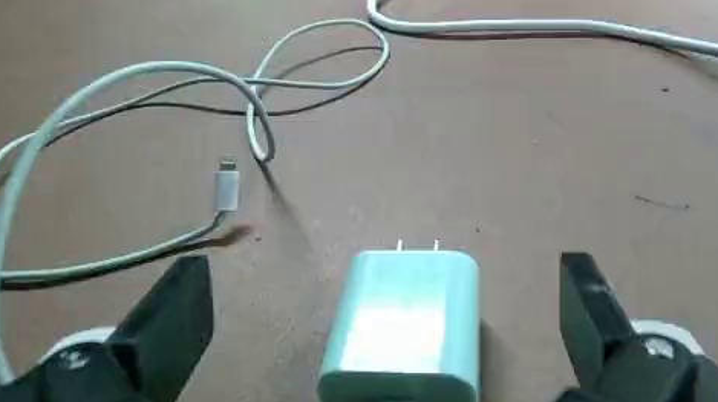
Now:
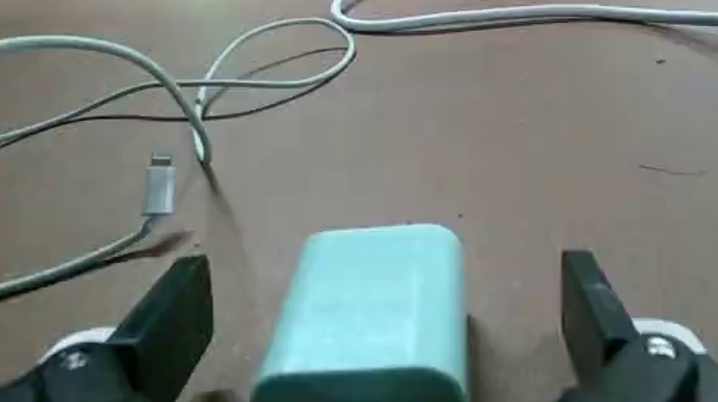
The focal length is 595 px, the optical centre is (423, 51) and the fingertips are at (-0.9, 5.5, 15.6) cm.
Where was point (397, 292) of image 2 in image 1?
[428, 309]
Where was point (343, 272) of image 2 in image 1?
[385, 288]
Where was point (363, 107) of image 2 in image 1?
[398, 114]
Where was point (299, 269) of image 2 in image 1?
[350, 281]
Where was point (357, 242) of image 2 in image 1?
[396, 262]
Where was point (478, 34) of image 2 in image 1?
[505, 43]
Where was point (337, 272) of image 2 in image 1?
[380, 288]
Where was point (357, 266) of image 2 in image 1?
[396, 284]
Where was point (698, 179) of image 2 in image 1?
[690, 214]
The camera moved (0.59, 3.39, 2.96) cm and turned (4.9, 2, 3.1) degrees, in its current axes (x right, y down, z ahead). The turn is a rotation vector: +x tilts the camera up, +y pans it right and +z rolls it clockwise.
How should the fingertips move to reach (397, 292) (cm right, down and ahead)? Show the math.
Match in image 1: (428, 309)
Lens distortion: small
Corrected for the turn = (428, 309) rotated by (-4.9, -2, -3.1) degrees = (423, 372)
Disparity in y = 372 - 292 = 80 px
Pixels from centre = 372 - 51 = 321 px
Depth = (focal length × move down - pixels from centre × move ahead) / disparity = (595 × 3.39 - 321 × 2.96) / 80 = (2017.05 - 950.16) / 80 = 1066.89 / 80 = 13.3 cm
Right of the camera = (x - centre x) × depth / focal length = (397 - 423) × 13.3 / 595 = -0.6 cm
Down from the camera = (y - centre y) × depth / focal length = (292 - 51) × 13.3 / 595 = 5.4 cm
Offset = (right, down, depth) - fingertips = (-0.6, 5.4, 13.3) - (-0.9, 5.5, 15.6) = (0.3, -0.1, -2.3) cm
Between the fingers? yes
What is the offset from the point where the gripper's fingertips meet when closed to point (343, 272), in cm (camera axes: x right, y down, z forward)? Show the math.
Match in image 1: (385, 288)
Lens distortion: small
Corrected for the turn = (385, 288) rotated by (-4.9, -2, -3.1) degrees = (377, 352)
Disparity in y = 352 - 272 = 80 px
Pixels from centre = 352 - 51 = 301 px
Depth = (focal length × move down - pixels from centre × move ahead) / disparity = (595 × 3.39 - 301 × 2.96) / 80 = (2017.05 - 890.96) / 80 = 1126.09 / 80 = 14.1 cm
Right of the camera = (x - centre x) × depth / focal length = (343 - 423) × 14.1 / 595 = -1.9 cm
Down from the camera = (y - centre y) × depth / focal length = (272 - 51) × 14.1 / 595 = 5.2 cm
Offset = (right, down, depth) - fingertips = (-1.9, 5.2, 14.1) - (-0.9, 5.5, 15.6) = (-1.0, -0.3, -1.5) cm
Between the fingers? yes
